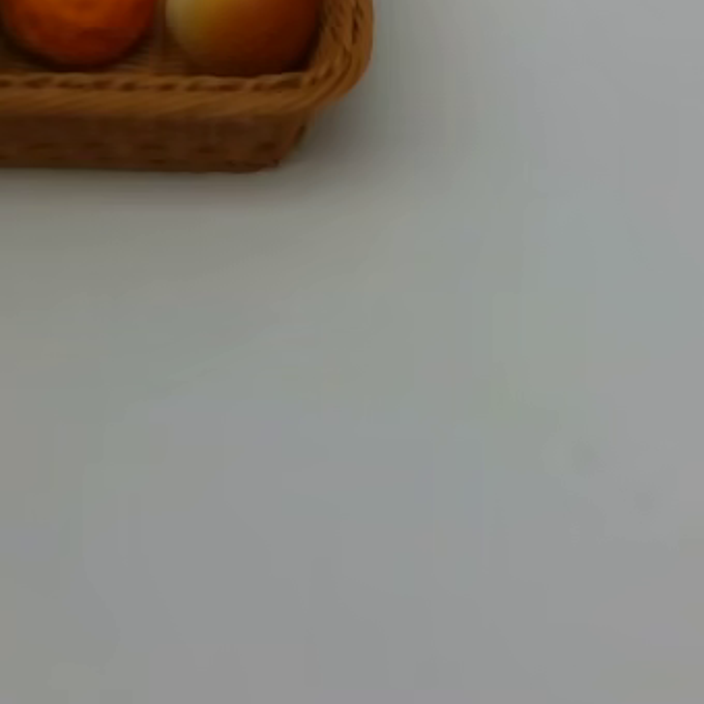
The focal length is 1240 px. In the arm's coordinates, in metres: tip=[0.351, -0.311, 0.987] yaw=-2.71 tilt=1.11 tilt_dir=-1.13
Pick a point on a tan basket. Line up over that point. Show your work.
Tan basket: pixel (36, 114)
Spot straight below the gripper: below the picture
Offset right in the picture ~ -0.106 m
Offset up in the picture ~ 0.320 m
Picture right, in the arm's axes = (cos(yaw), sin(yaw)) = (cos(-2.71), sin(-2.71)) = (-0.908, -0.418)
Picture up, in the arm's axes = (-sin(yaw), cos(yaw)) = (0.418, -0.908)
Move = offset right * picture right + offset up * picture up = -0.106 * (-0.908, -0.418) + 0.320 * (0.418, -0.908) = (0.230, -0.246) m
Target = tip + move = (0.351, -0.311) + (0.230, -0.246) = (0.581, -0.557) m
Length of the move = sqrt(0.230**2 + (-0.246)**2) = 0.337 m
Lined up before the move (within 0.02 m)? 0.337 >= 0.02, so no
